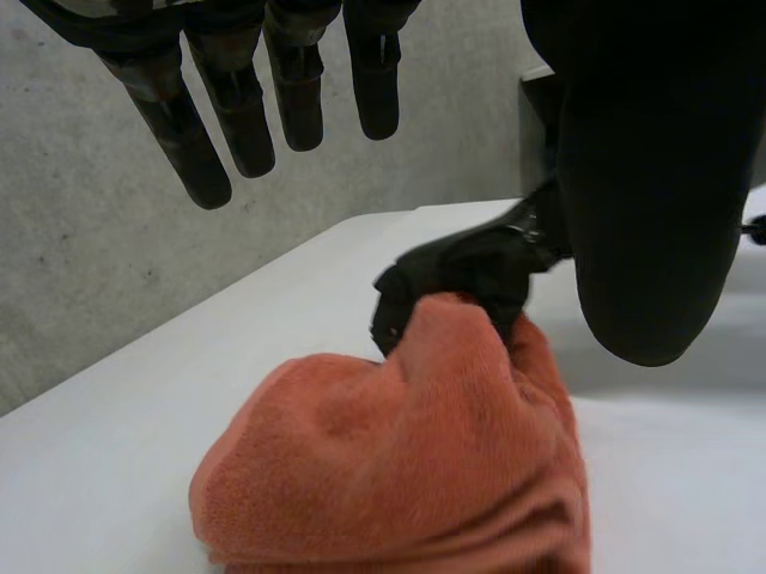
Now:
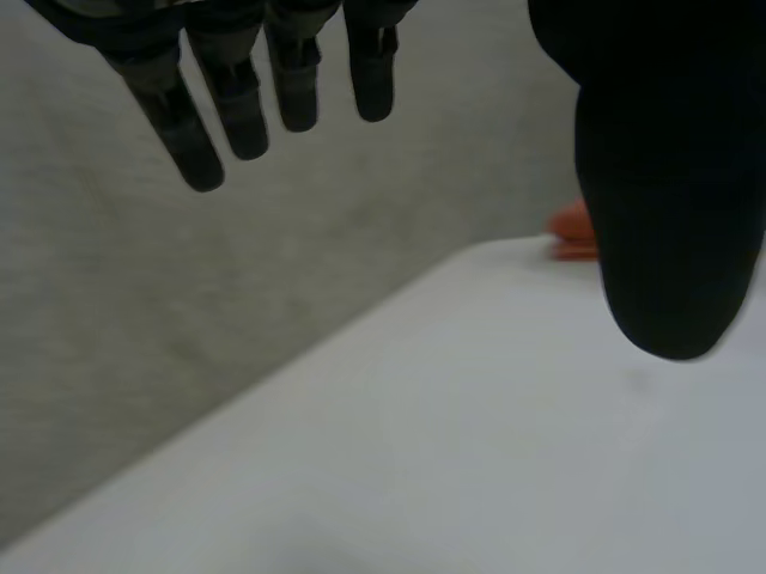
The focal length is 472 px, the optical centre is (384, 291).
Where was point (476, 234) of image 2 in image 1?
[359, 207]
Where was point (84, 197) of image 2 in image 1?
out of view
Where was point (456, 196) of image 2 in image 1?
[339, 167]
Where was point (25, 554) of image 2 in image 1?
out of view
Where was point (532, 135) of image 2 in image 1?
[418, 111]
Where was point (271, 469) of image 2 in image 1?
[99, 450]
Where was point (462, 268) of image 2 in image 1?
[340, 240]
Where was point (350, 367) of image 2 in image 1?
[207, 339]
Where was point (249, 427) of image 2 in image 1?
[86, 406]
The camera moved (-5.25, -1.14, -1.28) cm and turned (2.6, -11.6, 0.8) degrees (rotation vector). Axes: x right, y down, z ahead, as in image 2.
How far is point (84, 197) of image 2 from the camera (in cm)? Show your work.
Same point in image 1: out of view, so can't triangulate
Depth ~ 58.1 cm
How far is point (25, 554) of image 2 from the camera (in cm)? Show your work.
Same point in image 1: out of view, so can't triangulate
Depth ~ 49.9 cm
